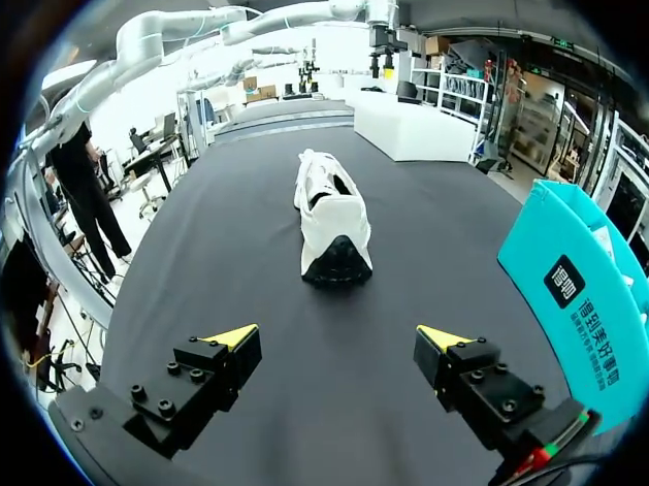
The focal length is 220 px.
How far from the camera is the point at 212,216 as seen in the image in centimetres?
40.6

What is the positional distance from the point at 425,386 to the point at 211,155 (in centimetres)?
95.4

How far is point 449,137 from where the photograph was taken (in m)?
0.527

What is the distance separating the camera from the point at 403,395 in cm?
16.4

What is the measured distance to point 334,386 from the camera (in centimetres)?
17.9

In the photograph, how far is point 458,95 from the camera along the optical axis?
2.439 m

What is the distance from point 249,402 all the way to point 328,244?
0.627 ft

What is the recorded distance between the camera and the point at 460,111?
3058 millimetres

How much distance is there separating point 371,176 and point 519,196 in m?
2.981

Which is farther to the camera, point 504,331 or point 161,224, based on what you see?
point 161,224

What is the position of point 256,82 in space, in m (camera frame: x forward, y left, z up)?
(3.153, 1.351, 3.075)

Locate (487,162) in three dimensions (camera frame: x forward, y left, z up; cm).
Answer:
(242.2, -242.8, 125.5)

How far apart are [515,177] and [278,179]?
12.897 ft

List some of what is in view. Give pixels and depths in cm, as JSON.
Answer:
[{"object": "shoe", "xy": [329, 218], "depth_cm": 22.2}]

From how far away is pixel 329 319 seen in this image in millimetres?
236

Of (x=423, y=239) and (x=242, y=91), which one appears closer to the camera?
(x=423, y=239)

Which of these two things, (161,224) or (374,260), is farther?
(161,224)

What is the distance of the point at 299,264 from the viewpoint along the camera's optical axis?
299mm
